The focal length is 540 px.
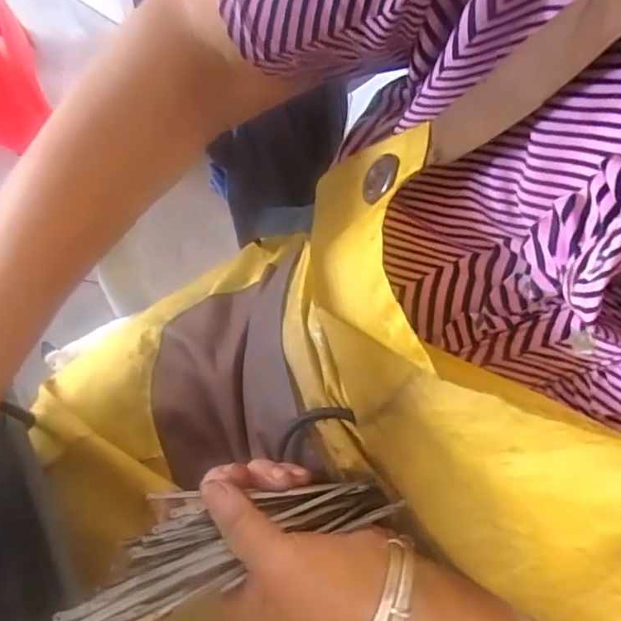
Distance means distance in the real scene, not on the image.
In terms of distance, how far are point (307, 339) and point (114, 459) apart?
16.5 centimetres

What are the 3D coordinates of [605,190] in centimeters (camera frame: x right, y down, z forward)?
(9.0, -3.7, 16.7)

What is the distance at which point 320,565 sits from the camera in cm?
24.0

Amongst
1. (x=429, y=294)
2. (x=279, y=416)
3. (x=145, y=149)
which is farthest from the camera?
(x=279, y=416)

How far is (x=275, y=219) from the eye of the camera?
393 millimetres

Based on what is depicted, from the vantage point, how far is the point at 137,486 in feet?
1.185

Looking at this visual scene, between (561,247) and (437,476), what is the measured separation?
0.129m

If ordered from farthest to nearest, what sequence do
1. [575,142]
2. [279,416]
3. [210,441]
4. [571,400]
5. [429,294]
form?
[210,441], [279,416], [429,294], [571,400], [575,142]

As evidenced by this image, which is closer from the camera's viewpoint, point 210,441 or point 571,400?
point 571,400

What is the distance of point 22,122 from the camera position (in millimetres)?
885

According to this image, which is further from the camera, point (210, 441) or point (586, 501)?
point (210, 441)

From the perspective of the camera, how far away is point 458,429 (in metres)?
0.240

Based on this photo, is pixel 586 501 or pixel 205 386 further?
pixel 205 386

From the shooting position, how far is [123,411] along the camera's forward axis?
391 mm

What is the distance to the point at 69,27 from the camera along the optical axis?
1.019 meters

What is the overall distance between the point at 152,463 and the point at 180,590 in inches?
5.86

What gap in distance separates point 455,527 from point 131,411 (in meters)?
0.241

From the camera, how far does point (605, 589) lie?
0.698 ft

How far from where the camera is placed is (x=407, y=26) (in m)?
0.212

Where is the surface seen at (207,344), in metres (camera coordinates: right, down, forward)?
(-0.075, 0.024, 0.388)

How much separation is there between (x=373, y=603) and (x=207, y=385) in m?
0.185

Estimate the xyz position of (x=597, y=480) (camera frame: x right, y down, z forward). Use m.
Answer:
(0.102, 0.061, 0.197)

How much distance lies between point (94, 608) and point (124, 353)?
206 mm
